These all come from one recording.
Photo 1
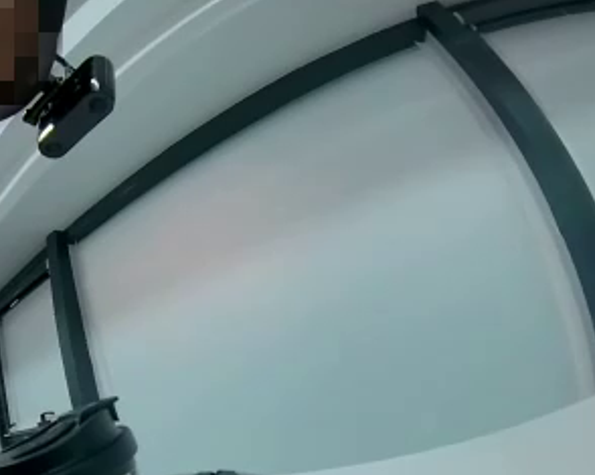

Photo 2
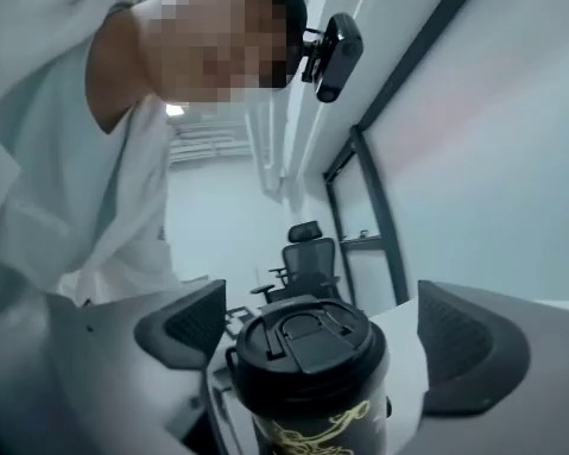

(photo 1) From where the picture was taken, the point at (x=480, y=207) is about 81.8 centimeters away.
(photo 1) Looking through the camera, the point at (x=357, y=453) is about 70.2 centimeters away.
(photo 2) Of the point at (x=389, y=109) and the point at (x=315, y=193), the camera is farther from the point at (x=315, y=193).
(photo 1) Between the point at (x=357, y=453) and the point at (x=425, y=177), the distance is 77.0 centimeters.
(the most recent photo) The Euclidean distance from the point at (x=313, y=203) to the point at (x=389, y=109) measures 132.2 centimeters.
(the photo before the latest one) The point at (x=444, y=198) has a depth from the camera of 85.0 centimeters.
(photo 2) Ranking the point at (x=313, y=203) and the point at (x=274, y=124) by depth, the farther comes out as the point at (x=313, y=203).
